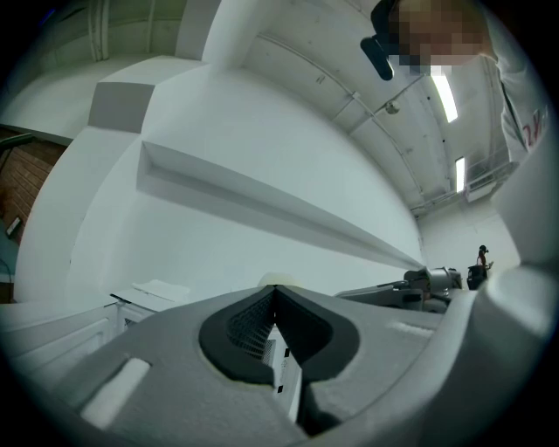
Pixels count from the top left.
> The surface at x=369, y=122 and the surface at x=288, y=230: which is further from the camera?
The surface at x=369, y=122
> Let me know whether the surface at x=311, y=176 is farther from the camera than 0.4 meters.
Yes
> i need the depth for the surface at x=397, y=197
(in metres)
Around 2.100 meters
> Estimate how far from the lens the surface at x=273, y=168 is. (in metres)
Around 0.619 meters
